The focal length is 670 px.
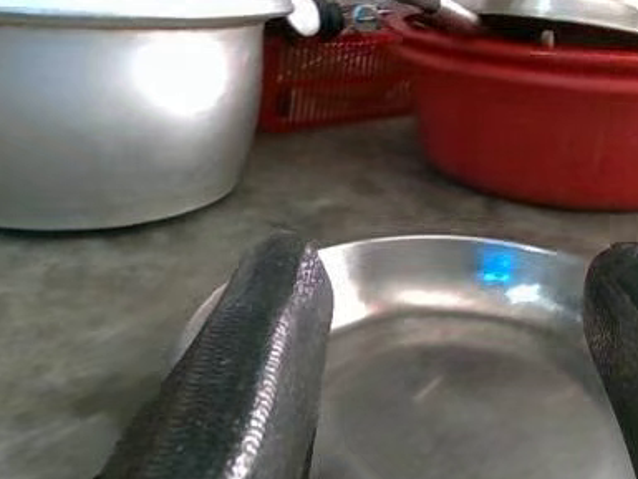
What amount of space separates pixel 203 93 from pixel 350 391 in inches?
7.30

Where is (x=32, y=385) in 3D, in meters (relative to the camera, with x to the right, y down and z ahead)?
(-0.099, 0.051, 0.251)

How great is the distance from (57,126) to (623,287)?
0.298m

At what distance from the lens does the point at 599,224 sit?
40.2 cm

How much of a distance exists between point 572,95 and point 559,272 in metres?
0.143

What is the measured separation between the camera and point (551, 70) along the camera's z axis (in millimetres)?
369

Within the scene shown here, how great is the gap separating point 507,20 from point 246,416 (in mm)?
372

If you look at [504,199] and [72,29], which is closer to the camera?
[72,29]

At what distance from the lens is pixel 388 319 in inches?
10.98

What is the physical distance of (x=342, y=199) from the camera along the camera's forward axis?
432 millimetres

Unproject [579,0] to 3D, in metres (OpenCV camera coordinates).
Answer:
(0.159, -0.146, 0.390)

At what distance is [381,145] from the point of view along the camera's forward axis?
1.827 feet

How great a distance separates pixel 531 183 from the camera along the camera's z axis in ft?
1.365

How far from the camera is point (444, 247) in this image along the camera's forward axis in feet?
0.955

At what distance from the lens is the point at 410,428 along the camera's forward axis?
0.738ft

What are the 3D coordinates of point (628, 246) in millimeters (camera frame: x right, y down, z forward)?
(45, 1, 92)

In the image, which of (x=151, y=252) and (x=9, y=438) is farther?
(x=151, y=252)

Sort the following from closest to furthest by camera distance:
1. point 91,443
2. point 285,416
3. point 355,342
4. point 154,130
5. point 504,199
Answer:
point 285,416 → point 91,443 → point 355,342 → point 154,130 → point 504,199

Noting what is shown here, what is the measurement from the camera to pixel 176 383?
0.218 feet

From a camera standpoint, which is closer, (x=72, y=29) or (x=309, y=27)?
(x=72, y=29)

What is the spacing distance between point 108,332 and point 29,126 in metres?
0.111

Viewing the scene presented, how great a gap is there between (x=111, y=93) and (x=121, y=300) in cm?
9.7

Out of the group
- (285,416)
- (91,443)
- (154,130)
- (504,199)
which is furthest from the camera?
(504,199)
